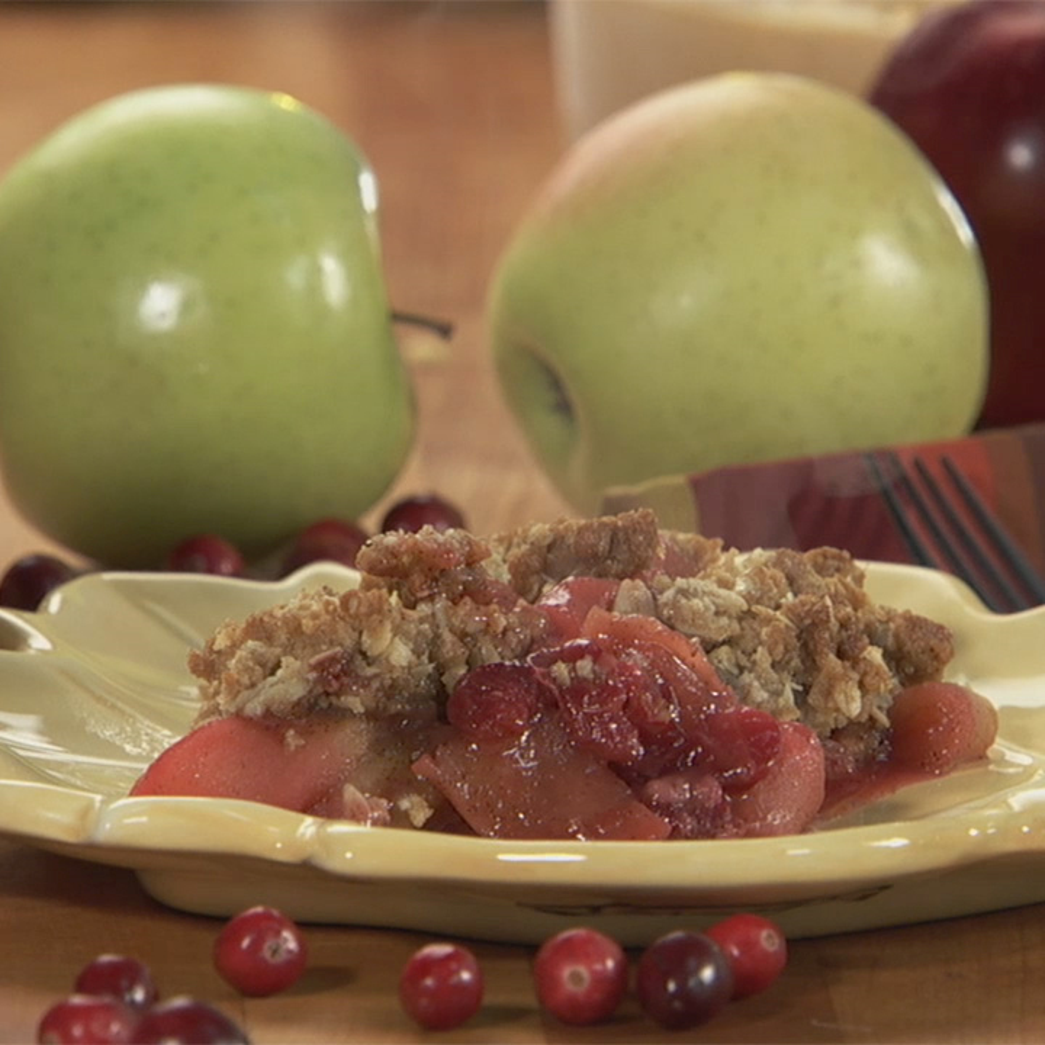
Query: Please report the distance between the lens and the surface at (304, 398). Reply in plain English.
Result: Estimated at 70.1 cm.
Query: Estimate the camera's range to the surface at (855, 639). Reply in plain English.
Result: Roughly 51.4 cm.
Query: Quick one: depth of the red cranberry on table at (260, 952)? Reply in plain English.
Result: Around 45.1 cm.
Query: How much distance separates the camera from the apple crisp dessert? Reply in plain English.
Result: About 48.4 cm.
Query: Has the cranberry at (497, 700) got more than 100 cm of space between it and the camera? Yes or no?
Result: no
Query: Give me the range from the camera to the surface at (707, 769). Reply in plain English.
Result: 48.7 cm, roughly.
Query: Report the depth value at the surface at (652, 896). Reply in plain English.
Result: Roughly 45.4 cm from the viewpoint.
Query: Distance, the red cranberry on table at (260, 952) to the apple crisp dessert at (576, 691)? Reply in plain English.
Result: It comes to 6.2 cm.
